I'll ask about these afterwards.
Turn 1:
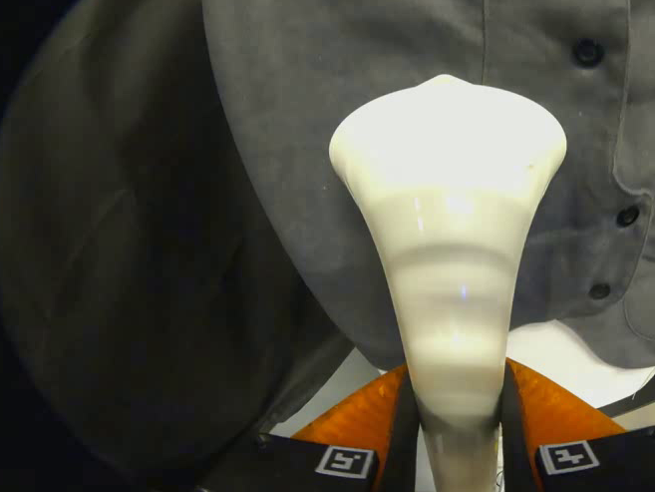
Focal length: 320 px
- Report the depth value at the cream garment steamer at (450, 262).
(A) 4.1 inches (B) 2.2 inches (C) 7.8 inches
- A
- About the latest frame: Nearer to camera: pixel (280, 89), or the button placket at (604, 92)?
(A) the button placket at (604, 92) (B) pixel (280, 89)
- A
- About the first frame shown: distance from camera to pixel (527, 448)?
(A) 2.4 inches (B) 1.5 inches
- A
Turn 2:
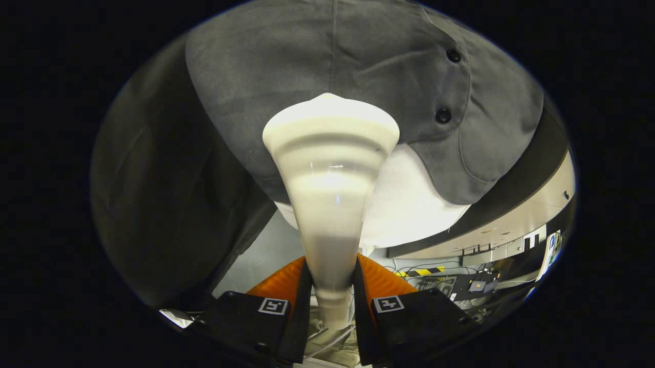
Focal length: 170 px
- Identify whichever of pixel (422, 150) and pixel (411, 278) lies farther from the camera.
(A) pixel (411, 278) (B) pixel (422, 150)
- A
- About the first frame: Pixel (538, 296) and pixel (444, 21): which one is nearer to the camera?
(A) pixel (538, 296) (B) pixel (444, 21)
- B
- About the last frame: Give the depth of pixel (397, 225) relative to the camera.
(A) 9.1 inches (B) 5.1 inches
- A
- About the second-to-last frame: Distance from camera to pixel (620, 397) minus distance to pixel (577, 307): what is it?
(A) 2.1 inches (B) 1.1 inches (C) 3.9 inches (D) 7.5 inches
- A
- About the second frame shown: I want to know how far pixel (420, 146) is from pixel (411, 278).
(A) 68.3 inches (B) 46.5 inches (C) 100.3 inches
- B
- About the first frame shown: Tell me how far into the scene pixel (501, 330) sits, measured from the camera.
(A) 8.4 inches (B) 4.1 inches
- B
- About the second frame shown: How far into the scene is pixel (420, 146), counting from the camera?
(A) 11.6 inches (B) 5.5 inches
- B
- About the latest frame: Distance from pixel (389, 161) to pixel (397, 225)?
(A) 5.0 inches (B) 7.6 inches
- A
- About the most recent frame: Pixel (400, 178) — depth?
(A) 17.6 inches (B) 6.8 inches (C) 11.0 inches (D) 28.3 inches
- B
